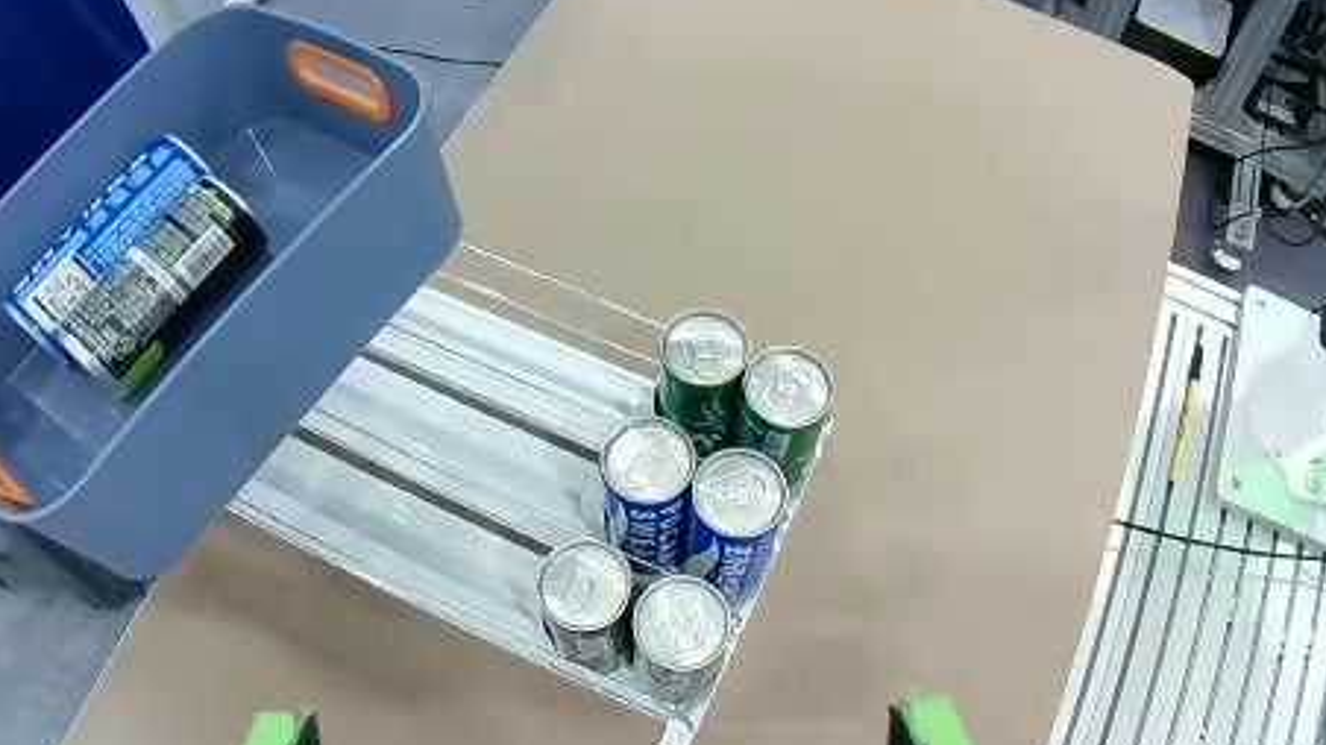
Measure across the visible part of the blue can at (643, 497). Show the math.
Real span ≈ 4.4 cm
Edge pixels: (605, 497), (687, 497)
Span in pixels = 687 - 605 = 82 px
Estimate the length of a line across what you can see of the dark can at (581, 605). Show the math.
Real span ≈ 4.5 cm
Edge pixels: (541, 605), (626, 605)
Span in pixels = 626 - 541 = 85 px
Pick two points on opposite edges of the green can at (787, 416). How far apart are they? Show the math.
Real span ≈ 4.9 cm
Edge pixels: (740, 412), (828, 420)
Span in pixels = sqrt((828 - 740)^2 + (420 - 412)^2) = 88 px
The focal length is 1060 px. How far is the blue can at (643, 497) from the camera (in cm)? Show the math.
Distance from the camera = focal length * real span / span in pixels = 1060 * 4.4 / 82 = 56.9 cm
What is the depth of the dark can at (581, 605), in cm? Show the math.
Distance from the camera = focal length * real span / span in pixels = 1060 * 4.5 / 85 = 56.1 cm
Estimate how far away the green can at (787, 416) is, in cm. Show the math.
Distance from the camera = focal length * real span / span in pixels = 1060 * 4.9 / 88 = 59.0 cm
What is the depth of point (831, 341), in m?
0.764
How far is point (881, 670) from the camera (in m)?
0.654
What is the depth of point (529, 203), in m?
0.828
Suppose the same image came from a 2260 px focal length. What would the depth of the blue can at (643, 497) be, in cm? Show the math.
Distance from the camera = focal length * real span / span in pixels = 2260 * 4.4 / 82 = 121.3 cm
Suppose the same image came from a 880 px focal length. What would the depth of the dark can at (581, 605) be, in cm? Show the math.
Distance from the camera = focal length * real span / span in pixels = 880 * 4.5 / 85 = 46.6 cm
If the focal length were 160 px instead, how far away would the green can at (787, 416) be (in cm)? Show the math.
Distance from the camera = focal length * real span / span in pixels = 160 * 4.9 / 88 = 8.9 cm
